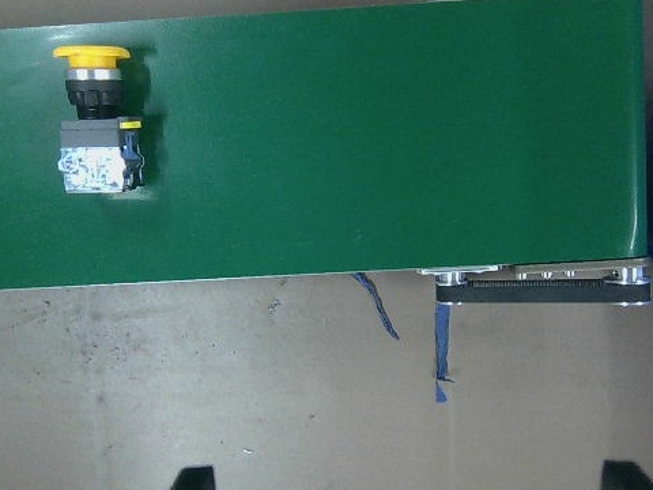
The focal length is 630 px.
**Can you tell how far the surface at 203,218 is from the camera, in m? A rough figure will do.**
Roughly 0.37 meters.

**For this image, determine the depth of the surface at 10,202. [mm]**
Roughly 379 millimeters.

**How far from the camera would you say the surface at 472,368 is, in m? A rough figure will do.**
Roughly 0.44 meters.

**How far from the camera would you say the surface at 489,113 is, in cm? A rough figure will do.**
Roughly 36 centimeters.

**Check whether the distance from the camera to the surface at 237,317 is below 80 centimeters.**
Yes.

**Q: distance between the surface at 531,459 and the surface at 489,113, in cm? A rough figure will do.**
Roughly 25 centimeters.

